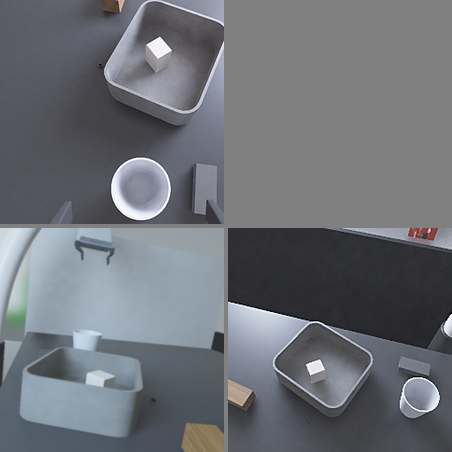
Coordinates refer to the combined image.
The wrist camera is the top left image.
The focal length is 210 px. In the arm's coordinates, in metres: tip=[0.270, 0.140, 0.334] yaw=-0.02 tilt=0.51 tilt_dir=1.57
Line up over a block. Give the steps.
Block: at (203, 187)
Going straight down, the gripper lands at: (141, 195)
Gap right in the image ≈ 0.117 m
Gap up in the image ≈ 0.013 m
Image right, in the arm's axes = (cos(yaw), sin(yaw)) = (cos(-0.02), sin(-0.02)) = (1.000, -0.020)
Image up, in the arm's axes = (-sin(yaw), cos(yaw)) = (0.020, 1.000)
Move = gap right * image right + gap up * image up = 0.117 * (1.000, -0.020) + 0.013 * (0.020, 1.000) = (0.117, 0.011) m
Goal = tip + move = (0.270, 0.140) + (0.117, 0.011) = (0.387, 0.151) m
Distance to move = sqrt(0.117^2 + 0.011^2) = 0.118 m
Lined up before moving (within 0.02 m)? 0.118 >= 0.02, so no
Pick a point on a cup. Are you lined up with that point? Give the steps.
Cup: at (140, 188)
Going straight down, the gripper lands at: (141, 195)
Gap right in the image ≈ -0.001 m
Gap up in the image ≈ 0.013 m
Image right, in the arm's axes = (cos(yaw), sin(yaw)) = (cos(-0.02), sin(-0.02)) = (1.000, -0.020)
Image up, in the arm's axes = (-sin(yaw), cos(yaw)) = (0.020, 1.000)
Move = gap right * image right + gap up * image up = -0.001 * (1.000, -0.020) + 0.013 * (0.020, 1.000) = (-0.001, 0.013) m
Goal = tip + move = (0.270, 0.140) + (-0.001, 0.013) = (0.269, 0.153) m
Distance to move = sqrt((-0.001)^2 + 0.013^2) = 0.013 m
Lined up (within 0.02 m)? 0.013 < 0.02, so yes
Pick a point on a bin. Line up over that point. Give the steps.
Bin: at (182, 69)
Going straight down, the gripper lands at: (141, 195)
Gap right in the image ≈ 0.101 m
Gap up in the image ≈ 0.277 m
Image right, in the arm's axes = (cos(yaw), sin(yaw)) = (cos(-0.02), sin(-0.02)) = (1.000, -0.020)
Image up, in the arm's axes = (-sin(yaw), cos(yaw)) = (0.020, 1.000)
Move = gap right * image right + gap up * image up = 0.101 * (1.000, -0.020) + 0.277 * (0.020, 1.000) = (0.107, 0.275) m
Goal = tip + move = (0.270, 0.140) + (0.107, 0.275) = (0.377, 0.415) m
Distance to move = sqrt(0.107^2 + 0.275^2) = 0.295 m
Lined up before moving (within 0.02 m)? 0.295 >= 0.02, so no
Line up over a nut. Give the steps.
Nut: at (100, 64)
Going straight down, the gripper lands at: (141, 195)
Gap right in the image ≈ -0.093 m
Gap up in the image ≈ 0.295 m
Image right, in the arm's axes = (cos(yaw), sin(yaw)) = (cos(-0.02), sin(-0.02)) = (1.000, -0.020)
Image up, in the arm's axes = (-sin(yaw), cos(yaw)) = (0.020, 1.000)
Move = gap right * image right + gap up * image up = -0.093 * (1.000, -0.020) + 0.295 * (0.020, 1.000) = (-0.087, 0.297) m
Goal = tip + move = (0.270, 0.140) + (-0.087, 0.297) = (0.183, 0.437) m
Distance to move = sqrt((-0.087)^2 + 0.297^2) = 0.309 m
Lined up before moving (within 0.02 m)? 0.309 >= 0.02, so no
